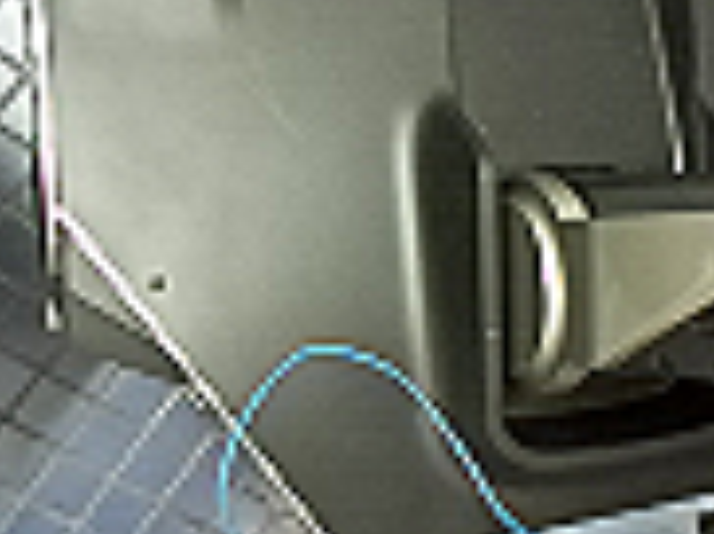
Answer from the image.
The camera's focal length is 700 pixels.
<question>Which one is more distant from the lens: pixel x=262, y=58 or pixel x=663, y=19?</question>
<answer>It would be pixel x=663, y=19.</answer>
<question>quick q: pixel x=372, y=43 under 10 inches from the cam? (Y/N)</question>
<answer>N</answer>
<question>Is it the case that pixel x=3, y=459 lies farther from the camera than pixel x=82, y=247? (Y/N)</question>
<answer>Y</answer>
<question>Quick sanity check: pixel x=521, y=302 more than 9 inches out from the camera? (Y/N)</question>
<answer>Y</answer>
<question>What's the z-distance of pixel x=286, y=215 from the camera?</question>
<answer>Approximately 15.9 inches.</answer>
